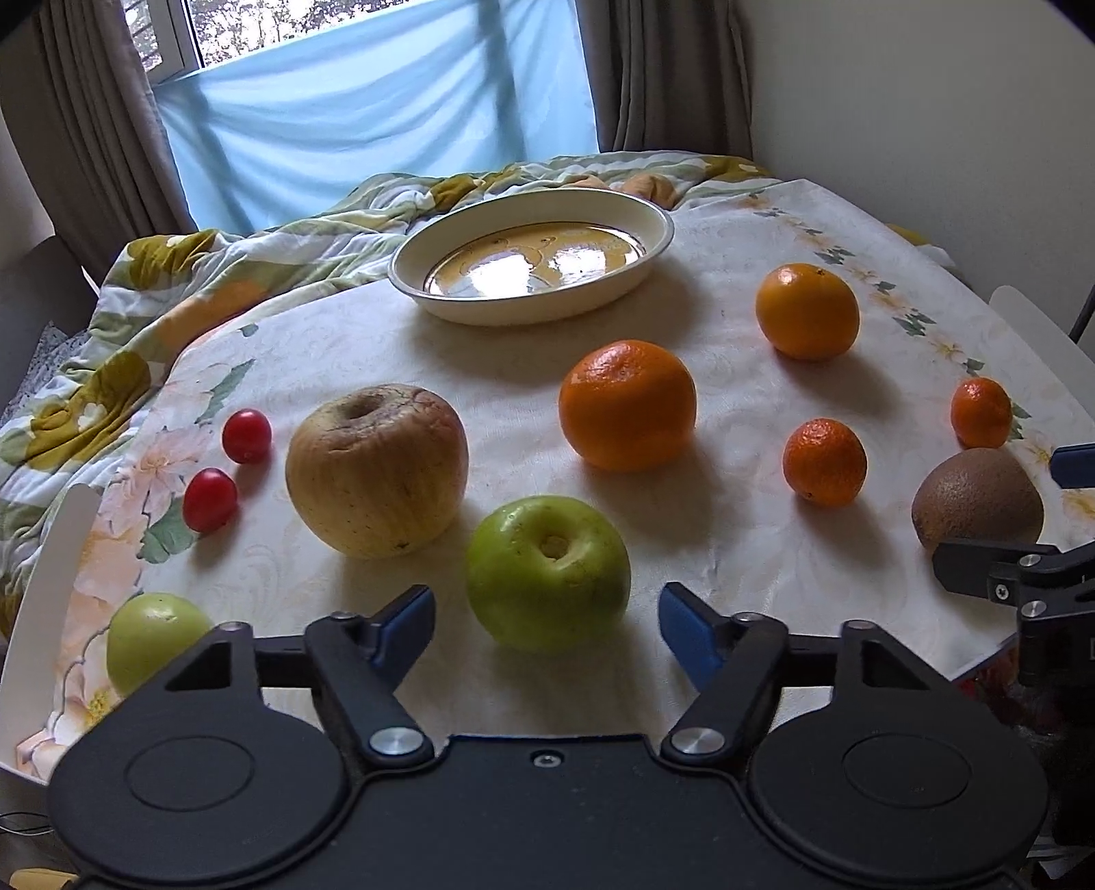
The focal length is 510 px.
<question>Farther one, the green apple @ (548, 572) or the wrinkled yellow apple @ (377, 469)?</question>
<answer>the wrinkled yellow apple</answer>
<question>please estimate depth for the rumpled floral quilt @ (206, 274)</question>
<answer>766 mm</answer>
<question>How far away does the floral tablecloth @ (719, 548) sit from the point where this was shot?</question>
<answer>180 mm</answer>
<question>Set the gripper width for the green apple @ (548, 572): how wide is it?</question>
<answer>46 mm</answer>
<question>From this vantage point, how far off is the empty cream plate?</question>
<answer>350 mm</answer>
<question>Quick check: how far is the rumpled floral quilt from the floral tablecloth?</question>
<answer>1020 mm</answer>
